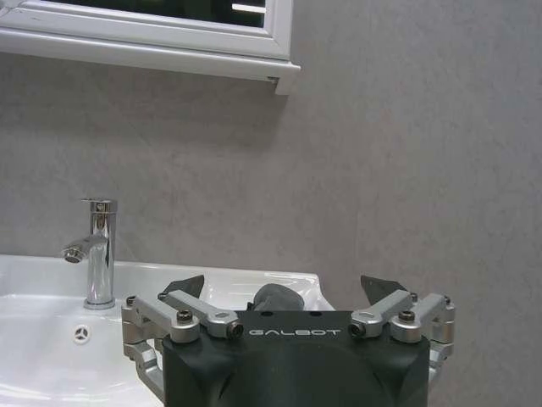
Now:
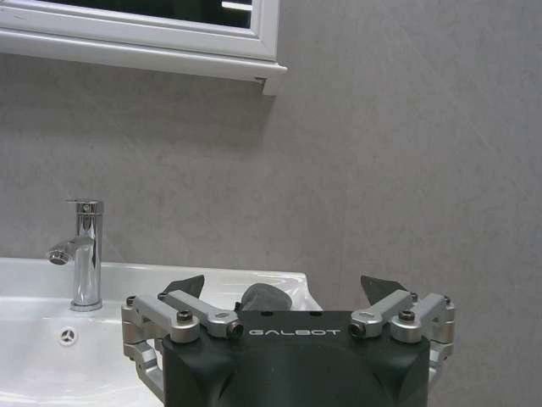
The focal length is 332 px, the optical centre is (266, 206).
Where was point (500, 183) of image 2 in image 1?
[517, 183]
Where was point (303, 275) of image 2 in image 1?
[315, 276]
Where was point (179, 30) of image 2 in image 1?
[192, 29]
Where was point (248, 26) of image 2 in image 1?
[262, 26]
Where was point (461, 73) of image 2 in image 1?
[477, 71]
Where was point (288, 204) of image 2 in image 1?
[300, 204]
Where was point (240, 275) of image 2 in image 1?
[251, 276]
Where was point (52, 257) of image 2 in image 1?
[66, 255]
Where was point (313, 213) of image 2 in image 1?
[326, 213]
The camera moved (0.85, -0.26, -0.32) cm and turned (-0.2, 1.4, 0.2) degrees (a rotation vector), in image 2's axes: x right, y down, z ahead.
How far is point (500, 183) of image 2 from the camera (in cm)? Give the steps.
In image 1: (517, 183)
Lens distortion: small
With the camera's turn undone = (517, 183) rotated by (0.2, -1.4, -0.2) degrees = (504, 181)
Shift in x = 504 − 500 = 4 px, too small to triangulate
Depth ≈ 74.4 cm
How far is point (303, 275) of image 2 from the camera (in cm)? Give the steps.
In image 1: (315, 276)
Lens distortion: small
With the camera's turn undone = (315, 276) rotated by (0.2, -1.4, -0.2) degrees = (307, 274)
Shift in x = 307 − 303 = 4 px, too small to triangulate
Depth ≈ 67.0 cm
